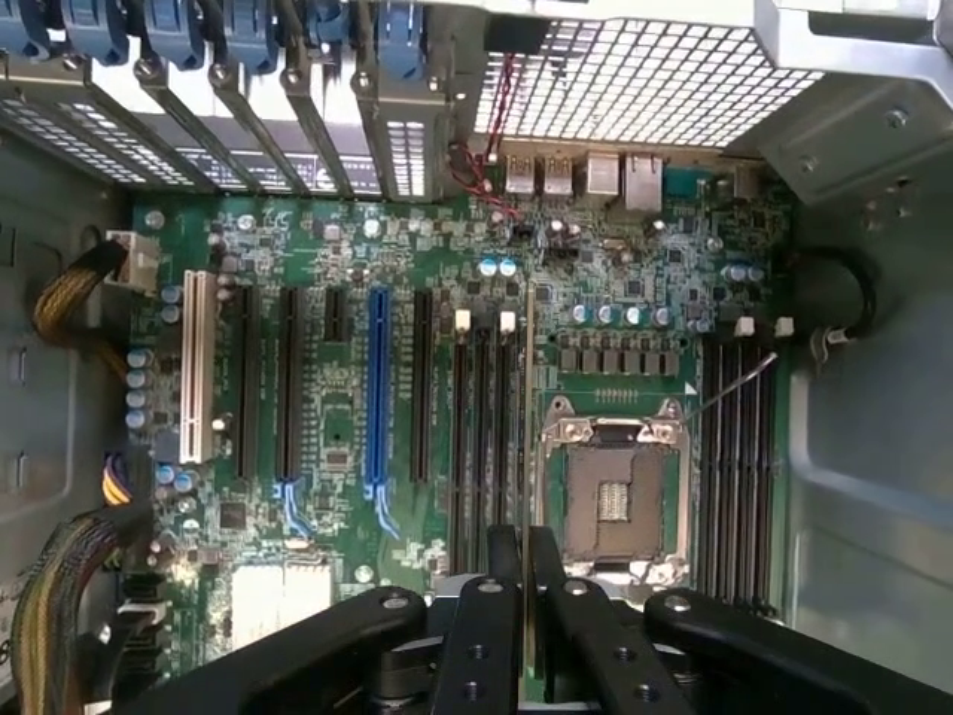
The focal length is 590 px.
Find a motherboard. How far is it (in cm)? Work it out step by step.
Pixel: (368, 383)
Opposite edges: (129, 437), (699, 406)
Size in pixels = √((699 − 129)² + (437 − 406)²) = 571 px
Actual size ≈ 27.3 cm
Depth = focal length × actual size ÷ size in pixels = 590 × 27.3 ÷ 571 = 28.2 cm
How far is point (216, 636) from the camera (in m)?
0.273
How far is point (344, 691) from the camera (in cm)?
9.0
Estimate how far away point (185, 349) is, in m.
0.258
